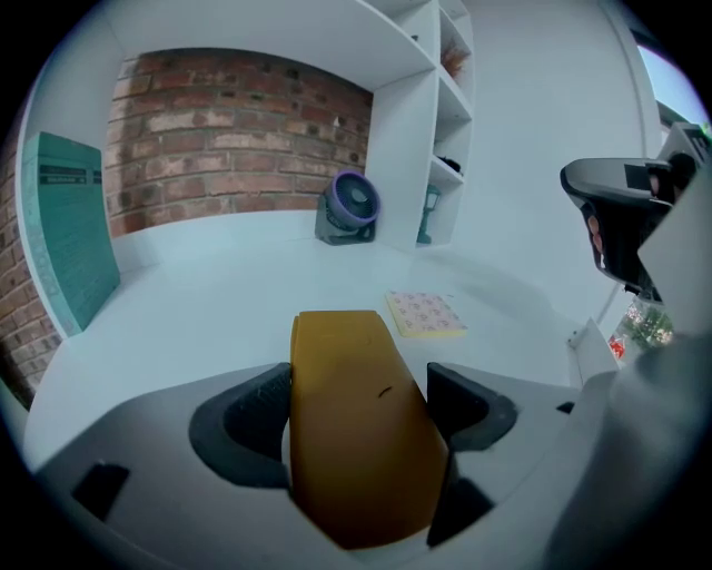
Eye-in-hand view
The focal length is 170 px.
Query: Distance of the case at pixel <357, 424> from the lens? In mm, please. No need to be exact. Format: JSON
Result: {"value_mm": 62}
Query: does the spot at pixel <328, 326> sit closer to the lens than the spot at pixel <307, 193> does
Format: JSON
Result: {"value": true}
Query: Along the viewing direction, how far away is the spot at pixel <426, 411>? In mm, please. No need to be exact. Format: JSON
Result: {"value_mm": 70}
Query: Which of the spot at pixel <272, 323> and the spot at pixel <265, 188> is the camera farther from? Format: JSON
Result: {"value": "spot at pixel <265, 188>"}
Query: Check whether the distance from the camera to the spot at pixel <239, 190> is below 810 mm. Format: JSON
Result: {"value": true}
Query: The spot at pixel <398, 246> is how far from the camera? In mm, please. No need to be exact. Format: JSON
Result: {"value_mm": 466}
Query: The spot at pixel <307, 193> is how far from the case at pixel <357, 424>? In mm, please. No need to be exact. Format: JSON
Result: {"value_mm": 579}
